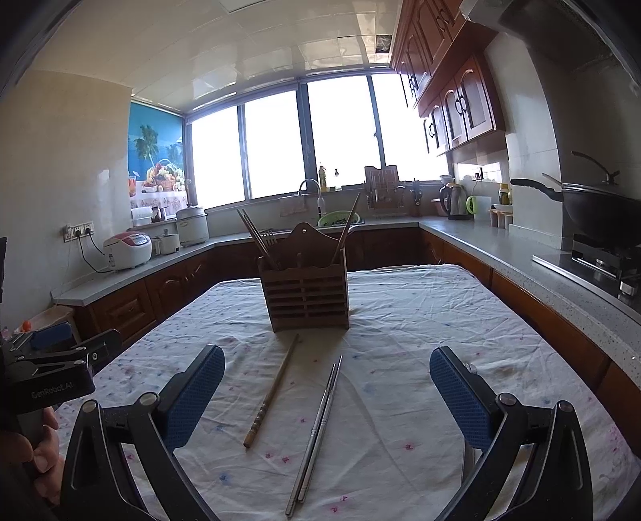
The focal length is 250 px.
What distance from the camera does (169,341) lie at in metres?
0.42

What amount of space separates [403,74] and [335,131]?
33.53 inches

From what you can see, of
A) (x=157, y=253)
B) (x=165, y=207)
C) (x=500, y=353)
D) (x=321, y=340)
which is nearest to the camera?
(x=500, y=353)

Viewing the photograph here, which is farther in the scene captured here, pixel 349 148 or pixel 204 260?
pixel 349 148

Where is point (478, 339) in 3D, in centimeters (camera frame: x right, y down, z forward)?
(23.7, 10.0, 32.2)

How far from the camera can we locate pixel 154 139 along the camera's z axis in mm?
1654

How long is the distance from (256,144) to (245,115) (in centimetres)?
38.9

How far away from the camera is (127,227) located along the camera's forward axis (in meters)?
1.38

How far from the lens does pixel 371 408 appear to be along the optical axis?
24.1cm

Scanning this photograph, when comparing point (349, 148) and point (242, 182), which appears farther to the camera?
point (242, 182)

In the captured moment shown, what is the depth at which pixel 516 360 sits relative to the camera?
9.86 inches

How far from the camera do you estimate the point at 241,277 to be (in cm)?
172.5

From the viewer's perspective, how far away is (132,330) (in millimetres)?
902

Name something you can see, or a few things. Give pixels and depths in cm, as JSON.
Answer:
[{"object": "slatted wooden utensil holder", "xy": [307, 296], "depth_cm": 42.2}, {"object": "wooden chopstick", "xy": [272, 395], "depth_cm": 27.6}]

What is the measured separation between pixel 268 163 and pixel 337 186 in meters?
0.78

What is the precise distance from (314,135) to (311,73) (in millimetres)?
694

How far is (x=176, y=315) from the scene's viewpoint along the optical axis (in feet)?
1.81

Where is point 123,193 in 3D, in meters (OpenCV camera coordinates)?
(-1.519, -0.614, 1.309)
